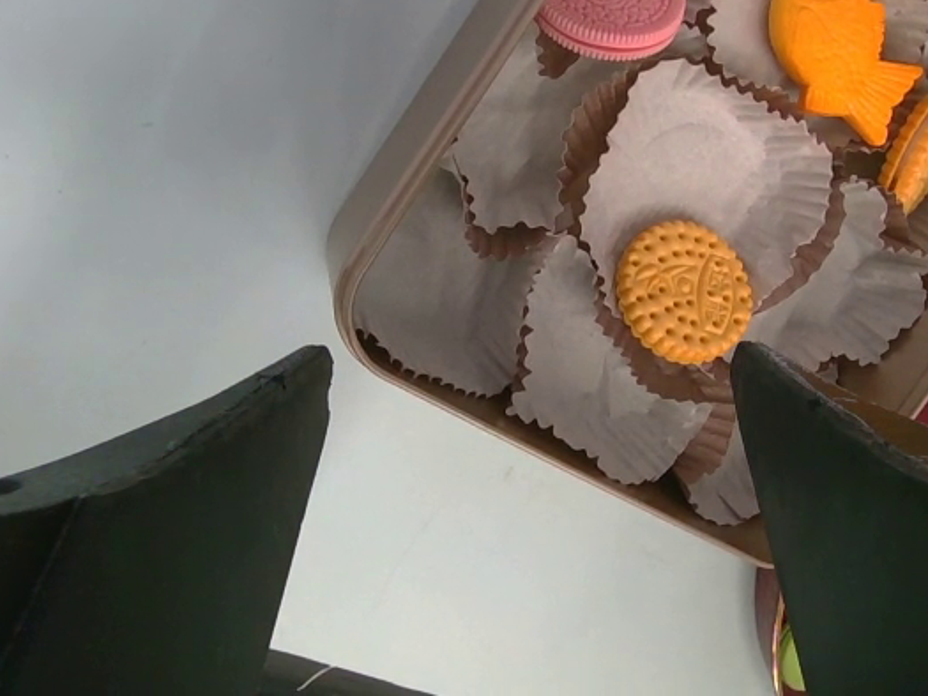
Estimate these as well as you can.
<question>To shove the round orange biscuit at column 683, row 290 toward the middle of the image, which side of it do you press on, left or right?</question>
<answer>right</answer>
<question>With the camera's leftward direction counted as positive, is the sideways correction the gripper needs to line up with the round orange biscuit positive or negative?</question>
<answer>negative</answer>
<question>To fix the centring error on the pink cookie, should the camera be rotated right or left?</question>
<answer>right</answer>
